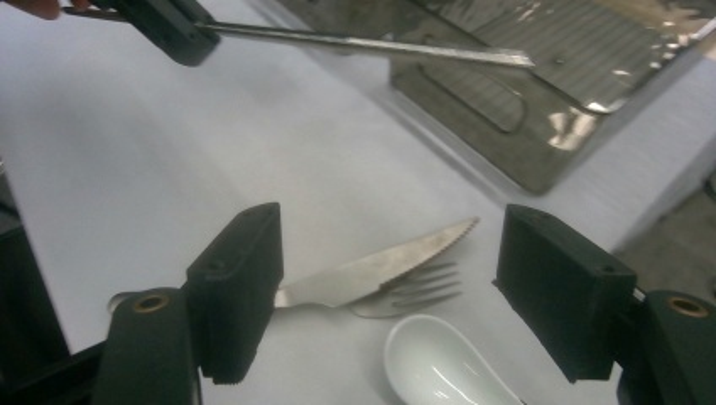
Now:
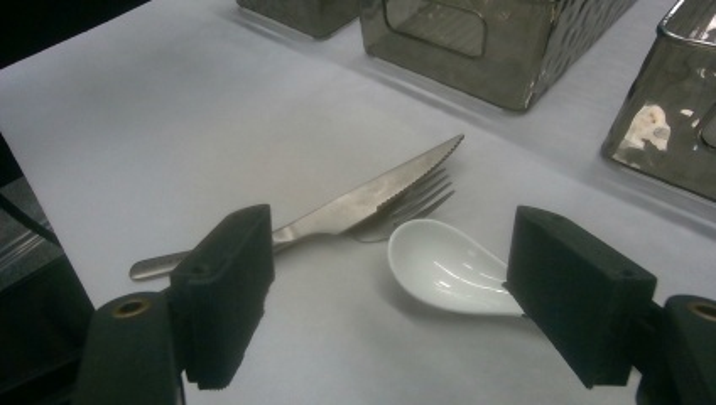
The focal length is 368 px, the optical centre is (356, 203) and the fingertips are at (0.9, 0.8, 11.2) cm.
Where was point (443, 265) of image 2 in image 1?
[442, 373]
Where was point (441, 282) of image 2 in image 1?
[440, 392]
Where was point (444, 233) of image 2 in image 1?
[446, 334]
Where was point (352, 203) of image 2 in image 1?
[354, 275]
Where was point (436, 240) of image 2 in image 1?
[436, 340]
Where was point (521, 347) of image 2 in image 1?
out of view
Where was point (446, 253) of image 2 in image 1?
[446, 359]
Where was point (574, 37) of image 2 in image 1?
[610, 130]
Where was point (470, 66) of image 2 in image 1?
[498, 137]
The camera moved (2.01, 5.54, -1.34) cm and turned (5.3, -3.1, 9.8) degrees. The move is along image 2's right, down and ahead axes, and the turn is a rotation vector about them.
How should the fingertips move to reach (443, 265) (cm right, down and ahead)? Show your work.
Same point in image 1: (442, 373)
Lens distortion: small
Corrected for the turn = (442, 373) rotated by (-5.3, 3.1, -9.8) degrees = (501, 399)
Shift in y = 399 - 265 = 134 px
Pixels from centre = 399 - 203 = 196 px
Depth = (focal length * move down - pixels from centre * move ahead) / shift = (368 * 5.54 - 196 * (-1.34)) / 134 = (2038.72 - (-262.64)) / 134 = 2301.36 / 134 = 17.2 cm
Right of the camera = (x - centre x) * depth / focal length = (443 - 356) * 17.2 / 368 = 4.1 cm
Down from the camera = (y - centre y) * depth / focal length = (265 - 203) * 17.2 / 368 = 2.9 cm
From the fingertips = (right, down, depth) - fingertips = (4.1, 2.9, 17.2) - (0.9, 0.8, 11.2) = (3.2, 2.1, 6.0) cm
Between the fingers? no
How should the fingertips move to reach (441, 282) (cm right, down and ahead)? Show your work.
Same point in image 1: (440, 392)
Lens distortion: small
Corrected for the turn = (440, 392) rotated by (-5.3, 3.1, -9.8) degrees = (503, 420)
Shift in y = 420 - 282 = 138 px
Pixels from centre = 420 - 203 = 217 px
Depth = (focal length * move down - pixels from centre * move ahead) / shift = (368 * 5.54 - 217 * (-1.34)) / 138 = (2038.72 - (-290.78)) / 138 = 2329.5 / 138 = 16.9 cm
Right of the camera = (x - centre x) * depth / focal length = (441 - 356) * 16.9 / 368 = 3.9 cm
Down from the camera = (y - centre y) * depth / focal length = (282 - 203) * 16.9 / 368 = 3.6 cm
From the fingertips = (right, down, depth) - fingertips = (3.9, 3.6, 16.9) - (0.9, 0.8, 11.2) = (3.0, 2.8, 5.7) cm
Between the fingers? no
